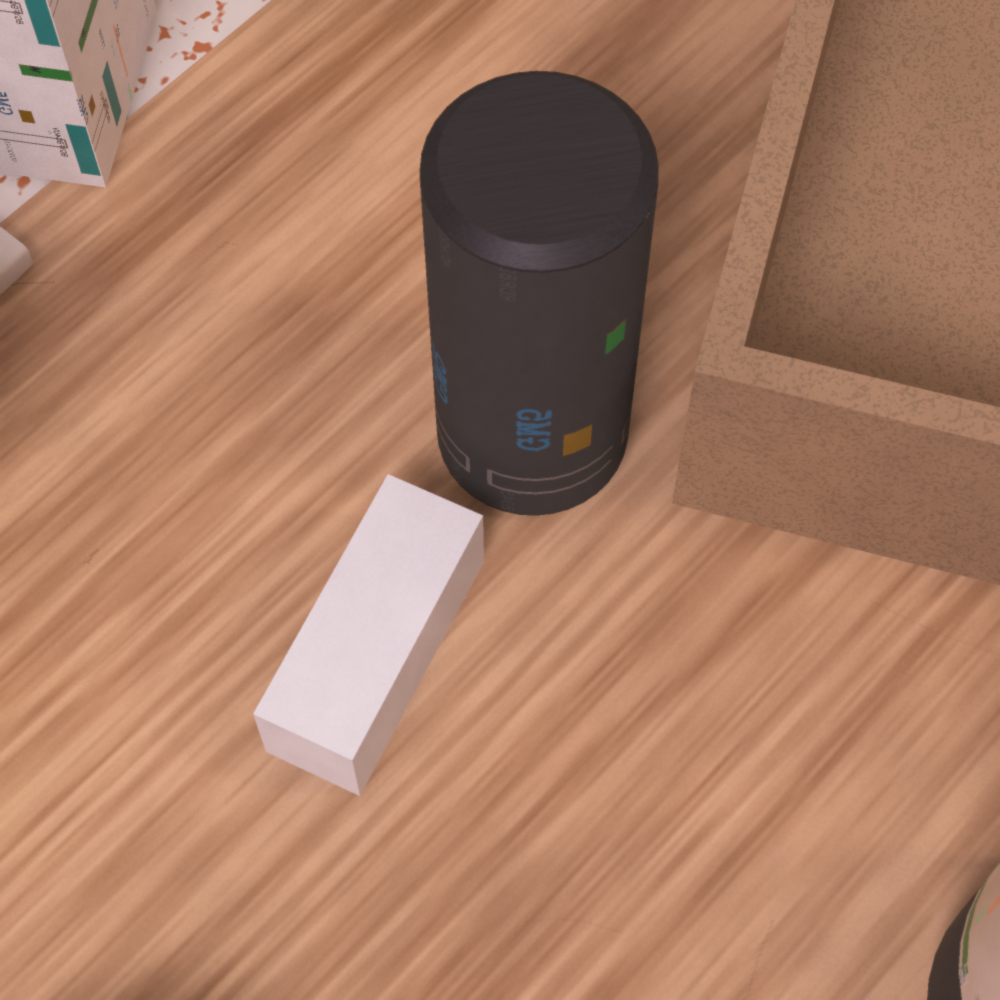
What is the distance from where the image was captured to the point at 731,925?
51.0cm

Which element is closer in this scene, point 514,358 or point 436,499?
point 514,358

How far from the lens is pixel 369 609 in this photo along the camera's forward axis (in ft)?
1.690

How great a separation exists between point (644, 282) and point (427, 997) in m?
0.183

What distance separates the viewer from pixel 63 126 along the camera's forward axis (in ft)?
1.897

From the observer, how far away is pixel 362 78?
622 millimetres

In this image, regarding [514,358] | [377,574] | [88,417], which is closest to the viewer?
[514,358]

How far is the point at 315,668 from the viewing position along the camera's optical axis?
508 millimetres

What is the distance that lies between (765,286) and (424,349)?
99 millimetres

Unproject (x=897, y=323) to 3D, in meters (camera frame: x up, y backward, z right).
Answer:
(0.050, -0.581, 0.113)

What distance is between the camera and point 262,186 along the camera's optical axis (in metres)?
0.605

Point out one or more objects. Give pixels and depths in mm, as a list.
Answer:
- block (371, 635): 512 mm

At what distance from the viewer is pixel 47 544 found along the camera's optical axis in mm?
555

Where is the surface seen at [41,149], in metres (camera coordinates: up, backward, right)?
(0.102, -0.591, -0.133)

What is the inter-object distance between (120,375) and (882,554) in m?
0.218

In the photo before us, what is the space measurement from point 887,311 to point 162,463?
8.25 inches

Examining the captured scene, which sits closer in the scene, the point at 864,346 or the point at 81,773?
the point at 81,773

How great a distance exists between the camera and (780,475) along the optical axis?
1.732ft
